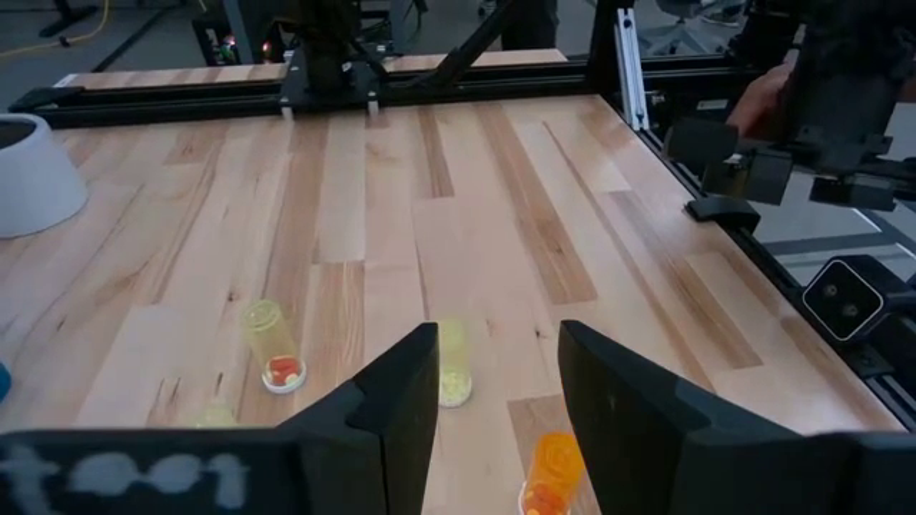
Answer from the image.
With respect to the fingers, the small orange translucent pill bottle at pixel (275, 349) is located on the left.
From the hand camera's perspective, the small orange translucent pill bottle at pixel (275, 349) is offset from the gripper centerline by 8.7 centimeters down.
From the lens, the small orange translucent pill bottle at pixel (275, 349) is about 27.4 centimeters away.
